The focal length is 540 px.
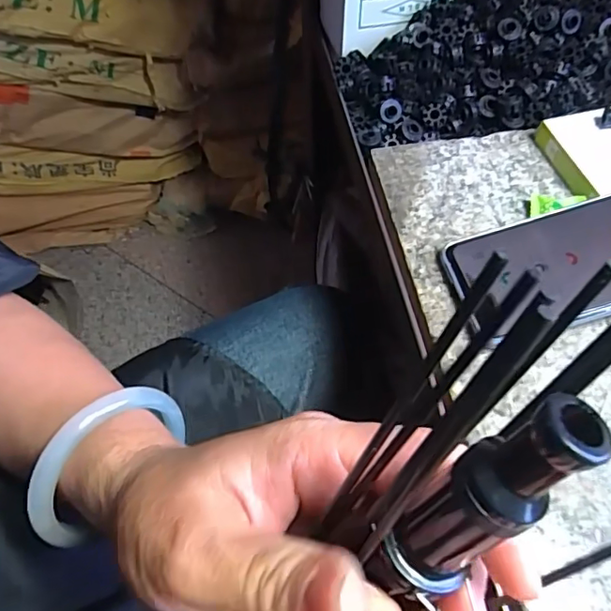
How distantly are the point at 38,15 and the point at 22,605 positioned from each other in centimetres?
96.8

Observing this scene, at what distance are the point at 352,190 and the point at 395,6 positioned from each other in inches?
12.62

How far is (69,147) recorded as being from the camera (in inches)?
46.45

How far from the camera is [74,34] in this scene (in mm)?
921

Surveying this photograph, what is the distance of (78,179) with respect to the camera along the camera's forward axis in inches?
50.17

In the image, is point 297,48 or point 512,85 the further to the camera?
point 297,48

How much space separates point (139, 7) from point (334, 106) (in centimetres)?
47.3

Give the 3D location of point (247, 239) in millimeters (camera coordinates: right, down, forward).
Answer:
(-151, -176, 1386)

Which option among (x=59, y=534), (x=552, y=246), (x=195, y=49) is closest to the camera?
(x=59, y=534)

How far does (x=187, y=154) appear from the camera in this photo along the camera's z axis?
1257mm

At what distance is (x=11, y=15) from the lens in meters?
0.890

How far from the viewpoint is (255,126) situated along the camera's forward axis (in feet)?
3.834

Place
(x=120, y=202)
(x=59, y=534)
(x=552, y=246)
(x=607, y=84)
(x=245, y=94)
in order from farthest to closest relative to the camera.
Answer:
(x=120, y=202) > (x=245, y=94) > (x=607, y=84) > (x=552, y=246) > (x=59, y=534)

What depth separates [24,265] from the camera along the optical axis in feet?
0.982

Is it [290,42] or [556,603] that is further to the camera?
[290,42]

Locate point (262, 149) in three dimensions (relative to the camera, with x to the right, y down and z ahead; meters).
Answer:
(-0.099, -0.363, 1.212)

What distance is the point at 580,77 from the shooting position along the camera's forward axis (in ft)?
1.340

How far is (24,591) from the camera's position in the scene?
9.91 inches

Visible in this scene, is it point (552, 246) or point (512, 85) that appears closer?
point (552, 246)

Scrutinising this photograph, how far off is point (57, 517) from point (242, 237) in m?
1.197

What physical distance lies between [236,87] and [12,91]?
1.468ft

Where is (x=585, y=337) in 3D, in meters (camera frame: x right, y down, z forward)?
(0.164, 0.018, 0.313)

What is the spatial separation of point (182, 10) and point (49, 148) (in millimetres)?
486
